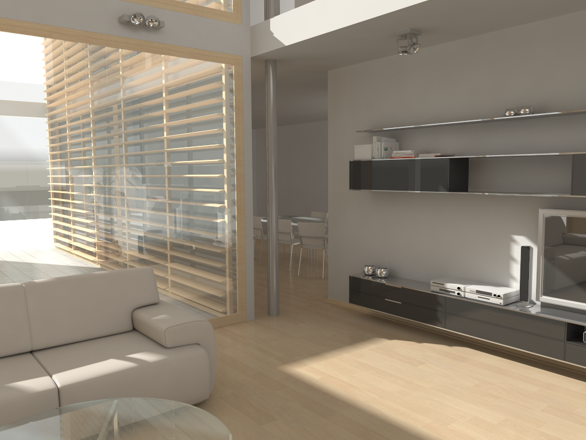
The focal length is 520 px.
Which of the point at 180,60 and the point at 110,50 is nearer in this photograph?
the point at 110,50

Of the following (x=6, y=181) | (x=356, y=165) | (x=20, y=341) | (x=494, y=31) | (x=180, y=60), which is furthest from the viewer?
(x=356, y=165)

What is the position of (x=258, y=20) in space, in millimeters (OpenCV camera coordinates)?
(-590, -3371, 8704)

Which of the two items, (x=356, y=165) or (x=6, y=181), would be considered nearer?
(x=6, y=181)

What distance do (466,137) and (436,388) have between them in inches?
86.5

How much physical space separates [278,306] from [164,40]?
2.89 m

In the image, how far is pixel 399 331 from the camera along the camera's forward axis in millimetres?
4980

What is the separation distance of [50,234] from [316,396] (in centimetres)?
244

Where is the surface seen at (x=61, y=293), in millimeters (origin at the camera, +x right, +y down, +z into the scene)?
(-1534, 484, 3405)

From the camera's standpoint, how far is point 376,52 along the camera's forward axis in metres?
5.02

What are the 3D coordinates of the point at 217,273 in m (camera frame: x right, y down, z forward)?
(-0.75, 0.53, 5.12)

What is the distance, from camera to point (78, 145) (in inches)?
166

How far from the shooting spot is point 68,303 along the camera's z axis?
3410mm

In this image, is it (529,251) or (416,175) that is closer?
(529,251)

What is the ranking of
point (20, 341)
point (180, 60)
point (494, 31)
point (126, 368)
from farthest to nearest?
point (180, 60)
point (494, 31)
point (20, 341)
point (126, 368)

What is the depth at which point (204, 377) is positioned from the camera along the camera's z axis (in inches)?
130

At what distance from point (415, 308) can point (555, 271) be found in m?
1.27

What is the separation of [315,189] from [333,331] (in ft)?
23.6

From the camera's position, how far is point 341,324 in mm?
5243

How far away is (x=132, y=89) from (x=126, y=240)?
1312 mm

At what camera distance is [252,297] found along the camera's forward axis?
17.7 feet

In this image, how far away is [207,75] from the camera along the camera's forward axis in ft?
16.1

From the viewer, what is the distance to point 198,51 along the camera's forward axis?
4830 mm
